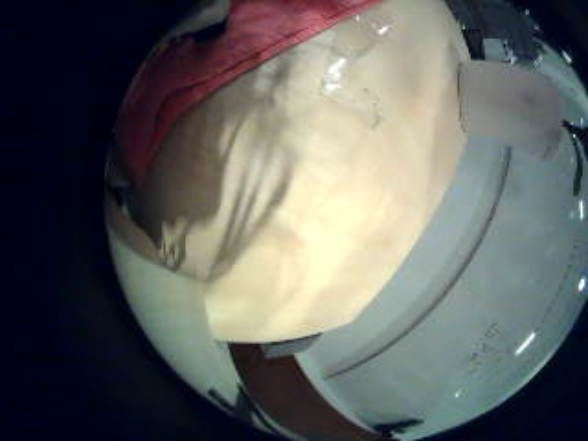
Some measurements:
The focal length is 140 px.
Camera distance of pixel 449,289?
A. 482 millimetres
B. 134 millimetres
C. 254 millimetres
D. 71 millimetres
A. 482 millimetres

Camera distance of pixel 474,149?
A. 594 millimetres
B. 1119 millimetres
A. 594 millimetres

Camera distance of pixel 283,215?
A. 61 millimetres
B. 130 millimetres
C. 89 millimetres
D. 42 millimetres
C. 89 millimetres

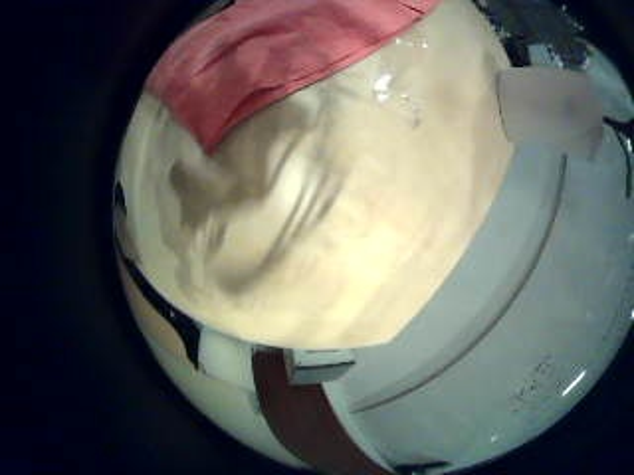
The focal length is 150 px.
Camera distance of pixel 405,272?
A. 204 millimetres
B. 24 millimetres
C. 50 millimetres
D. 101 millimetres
A. 204 millimetres

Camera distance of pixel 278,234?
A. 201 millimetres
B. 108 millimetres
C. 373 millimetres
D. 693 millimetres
B. 108 millimetres

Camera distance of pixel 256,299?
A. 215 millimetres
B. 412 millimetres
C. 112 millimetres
C. 112 millimetres

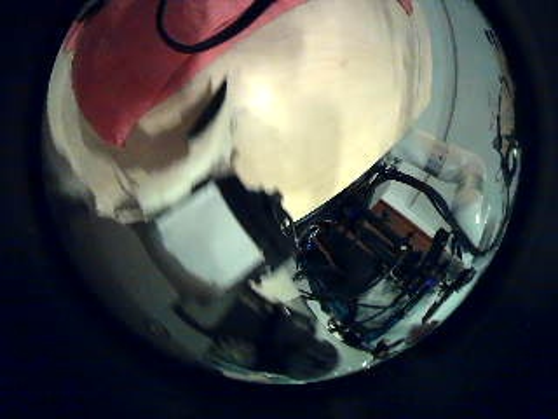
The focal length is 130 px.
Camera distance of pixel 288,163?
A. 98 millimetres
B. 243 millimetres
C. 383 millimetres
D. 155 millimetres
A. 98 millimetres

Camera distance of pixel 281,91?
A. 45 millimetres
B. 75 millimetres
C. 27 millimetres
B. 75 millimetres

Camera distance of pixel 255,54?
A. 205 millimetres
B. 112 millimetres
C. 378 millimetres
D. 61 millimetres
D. 61 millimetres

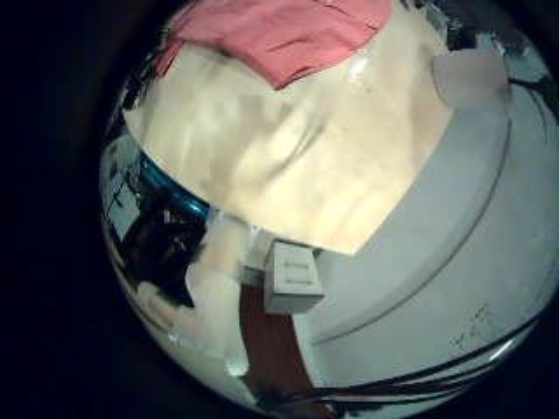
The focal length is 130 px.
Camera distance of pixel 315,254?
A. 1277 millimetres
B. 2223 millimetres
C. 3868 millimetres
A. 1277 millimetres

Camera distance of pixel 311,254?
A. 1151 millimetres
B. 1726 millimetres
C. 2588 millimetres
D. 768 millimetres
A. 1151 millimetres

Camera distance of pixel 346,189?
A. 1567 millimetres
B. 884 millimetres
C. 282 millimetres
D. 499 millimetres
C. 282 millimetres

